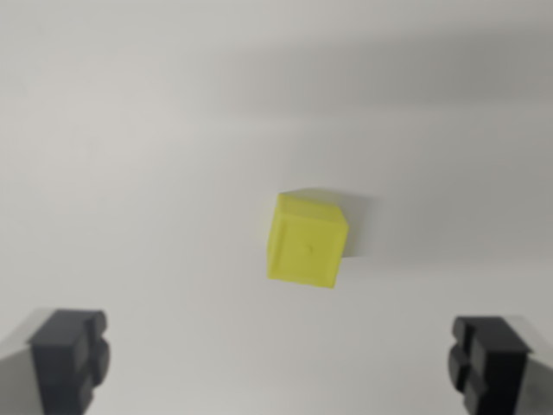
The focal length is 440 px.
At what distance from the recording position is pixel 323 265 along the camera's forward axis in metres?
0.340

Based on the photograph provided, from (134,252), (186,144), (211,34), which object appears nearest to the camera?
(211,34)

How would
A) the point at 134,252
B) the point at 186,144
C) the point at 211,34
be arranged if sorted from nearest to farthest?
the point at 211,34 < the point at 186,144 < the point at 134,252

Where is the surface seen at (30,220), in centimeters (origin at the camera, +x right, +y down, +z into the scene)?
(-21.7, 1.0, 37.9)

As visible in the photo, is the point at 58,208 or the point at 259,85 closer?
the point at 259,85

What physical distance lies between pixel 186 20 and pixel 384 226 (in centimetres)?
23.3

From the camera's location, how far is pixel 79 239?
0.384m

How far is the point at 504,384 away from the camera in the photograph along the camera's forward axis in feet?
0.296

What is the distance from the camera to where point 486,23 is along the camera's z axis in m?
0.336

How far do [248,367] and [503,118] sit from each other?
318 millimetres

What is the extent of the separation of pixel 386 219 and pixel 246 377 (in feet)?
0.672

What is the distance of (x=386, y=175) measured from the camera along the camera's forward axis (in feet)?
1.218

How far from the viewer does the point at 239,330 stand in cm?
41.3

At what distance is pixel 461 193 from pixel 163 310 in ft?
0.938

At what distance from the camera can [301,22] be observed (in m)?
0.335

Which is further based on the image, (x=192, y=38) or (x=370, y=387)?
(x=370, y=387)

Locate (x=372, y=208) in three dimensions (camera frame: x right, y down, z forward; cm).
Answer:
(7.8, 0.0, 37.9)

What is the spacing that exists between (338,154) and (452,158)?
3.76 inches

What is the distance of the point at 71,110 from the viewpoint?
0.353m

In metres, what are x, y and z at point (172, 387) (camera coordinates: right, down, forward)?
(-0.108, 0.175, 0.430)

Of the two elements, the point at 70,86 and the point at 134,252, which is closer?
the point at 70,86

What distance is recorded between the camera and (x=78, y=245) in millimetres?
386

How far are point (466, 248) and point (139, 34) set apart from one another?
0.325 m
